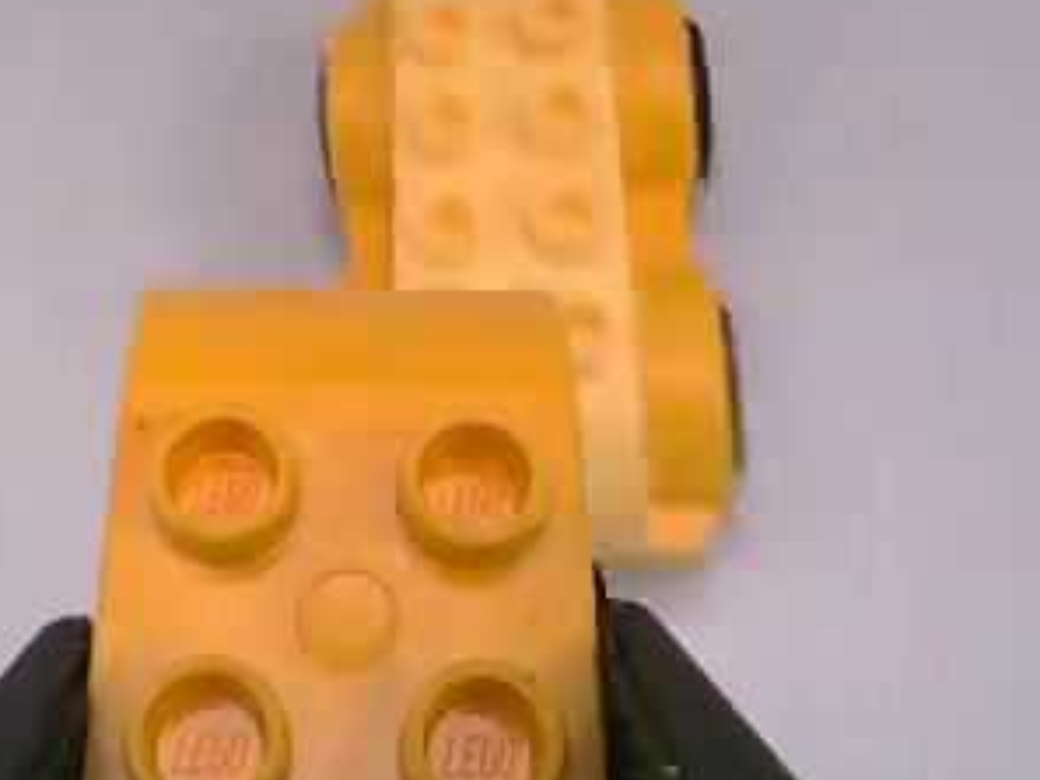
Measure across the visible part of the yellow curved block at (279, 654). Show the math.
Real size ≈ 3.1 cm
Edge pixels: (96, 654), (597, 654)
Size in the image = 597 - 96 = 501 px
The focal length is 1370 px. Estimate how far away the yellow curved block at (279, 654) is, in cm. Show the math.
Distance from the camera = focal length · real size / size in the image = 1370 · 3.1 / 501 = 8.5 cm
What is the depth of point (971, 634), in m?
0.190
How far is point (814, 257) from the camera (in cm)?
21.8
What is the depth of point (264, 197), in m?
0.239
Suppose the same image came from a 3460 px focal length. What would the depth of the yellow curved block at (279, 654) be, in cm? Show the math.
Distance from the camera = focal length · real size / size in the image = 3460 · 3.1 / 501 = 21.4 cm
